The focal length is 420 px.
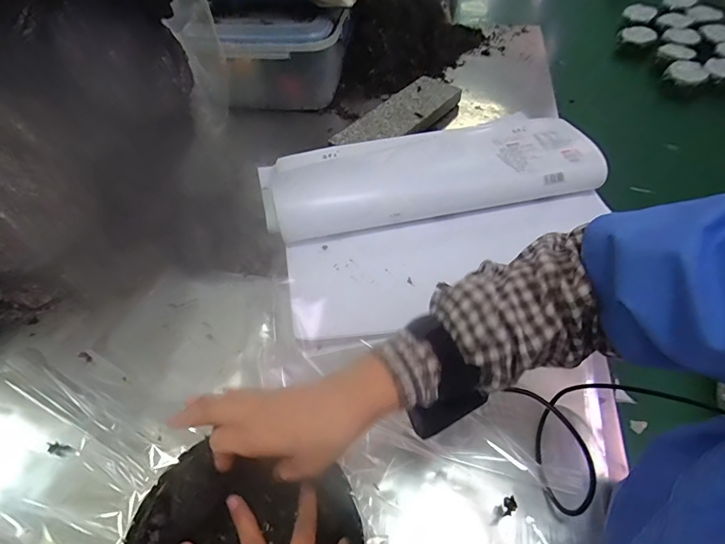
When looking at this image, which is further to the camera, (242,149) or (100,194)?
(242,149)

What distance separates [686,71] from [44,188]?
251.6 centimetres

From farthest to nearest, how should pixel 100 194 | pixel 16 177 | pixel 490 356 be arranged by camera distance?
1. pixel 100 194
2. pixel 16 177
3. pixel 490 356

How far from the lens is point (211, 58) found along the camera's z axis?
749 mm

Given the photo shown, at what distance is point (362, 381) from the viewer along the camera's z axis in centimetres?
33.1

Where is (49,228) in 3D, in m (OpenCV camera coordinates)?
(-0.348, -0.048, 0.465)

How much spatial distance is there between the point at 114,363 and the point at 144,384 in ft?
0.175

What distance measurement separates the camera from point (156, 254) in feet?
1.999

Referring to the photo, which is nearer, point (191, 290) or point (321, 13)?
point (191, 290)

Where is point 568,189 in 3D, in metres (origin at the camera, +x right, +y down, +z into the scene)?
(0.322, -0.129, 0.652)

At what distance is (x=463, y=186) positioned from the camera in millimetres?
640

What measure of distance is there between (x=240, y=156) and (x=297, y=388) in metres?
0.554

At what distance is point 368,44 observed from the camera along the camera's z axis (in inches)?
35.27

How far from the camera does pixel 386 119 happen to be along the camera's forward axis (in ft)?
2.585

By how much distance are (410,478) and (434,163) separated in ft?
1.436

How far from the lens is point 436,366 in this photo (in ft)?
1.025

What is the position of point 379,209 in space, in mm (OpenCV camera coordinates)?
(24, -92, 617)

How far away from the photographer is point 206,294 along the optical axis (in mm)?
584

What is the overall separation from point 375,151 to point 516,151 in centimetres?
22.7

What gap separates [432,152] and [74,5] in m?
0.551

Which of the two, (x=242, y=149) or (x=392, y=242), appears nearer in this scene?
(x=392, y=242)

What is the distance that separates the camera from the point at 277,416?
1.081 feet

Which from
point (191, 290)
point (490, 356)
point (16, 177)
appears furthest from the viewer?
point (191, 290)
